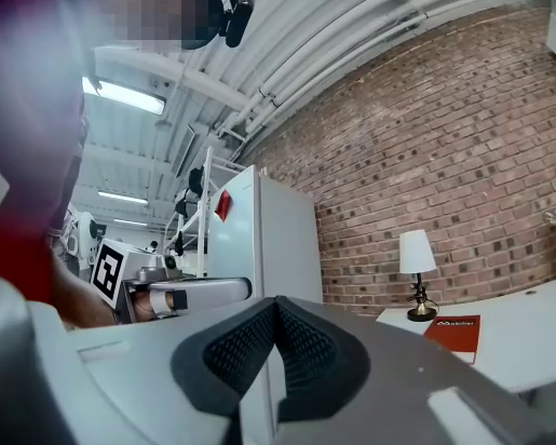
Question: Q: distance between the surface at [149, 208] and the surface at [424, 167]?
a) 510.0 inches
b) 240.2 inches
c) 1082.6 inches
Answer: b) 240.2 inches

Question: What's the depth of the surface at [424, 167] in this frame?
a) 18.5 inches
b) 27.3 inches
Answer: b) 27.3 inches

Question: Verify: the surface at [149, 208] has smaller depth from the camera than the surface at [292, 161].
a) Yes
b) No
Answer: b) No

